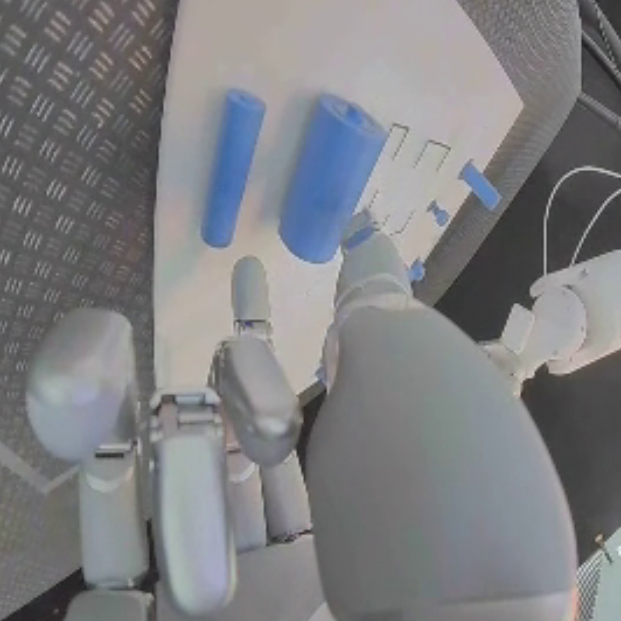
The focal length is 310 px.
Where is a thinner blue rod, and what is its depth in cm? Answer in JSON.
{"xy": [232, 166], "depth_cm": 10.2}
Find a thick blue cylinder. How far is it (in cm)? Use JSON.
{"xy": [330, 180], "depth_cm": 12.9}
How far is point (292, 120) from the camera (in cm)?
12.3
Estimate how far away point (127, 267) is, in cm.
12.2
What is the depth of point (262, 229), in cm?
15.9
